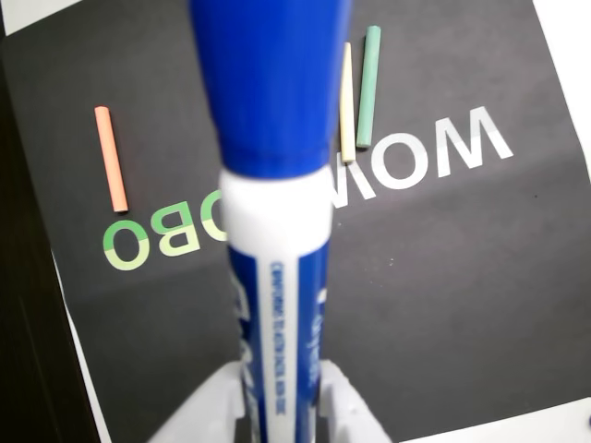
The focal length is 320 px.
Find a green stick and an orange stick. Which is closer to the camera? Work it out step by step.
Green stick: at (374, 32), depth ≈ 21.9 cm
Orange stick: at (102, 111), depth ≈ 24.4 cm
Comparison: 21.9 < 24.4
Closer to the camera: green stick
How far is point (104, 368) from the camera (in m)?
0.259
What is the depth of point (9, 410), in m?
1.022
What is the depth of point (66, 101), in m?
0.256
